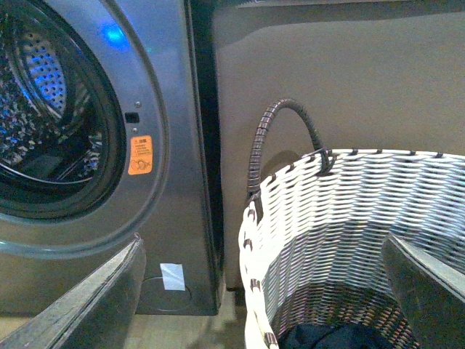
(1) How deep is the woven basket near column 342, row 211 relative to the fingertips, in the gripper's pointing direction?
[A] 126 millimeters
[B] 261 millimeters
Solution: [B]
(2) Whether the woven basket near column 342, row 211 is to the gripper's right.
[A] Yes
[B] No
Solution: [A]
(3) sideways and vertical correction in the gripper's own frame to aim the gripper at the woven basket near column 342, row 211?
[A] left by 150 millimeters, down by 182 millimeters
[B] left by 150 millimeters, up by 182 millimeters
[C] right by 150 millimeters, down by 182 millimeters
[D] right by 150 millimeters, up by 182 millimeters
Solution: [C]
